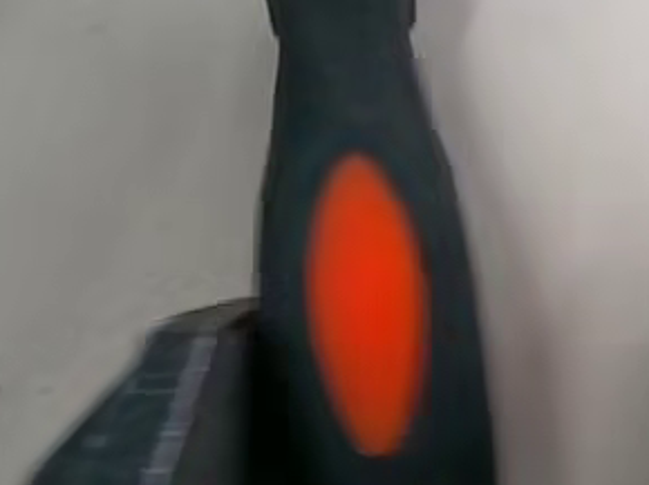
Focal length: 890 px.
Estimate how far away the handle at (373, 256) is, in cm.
9.8
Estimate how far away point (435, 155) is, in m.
0.101
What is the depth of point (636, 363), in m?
0.107
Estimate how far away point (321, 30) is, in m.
0.105
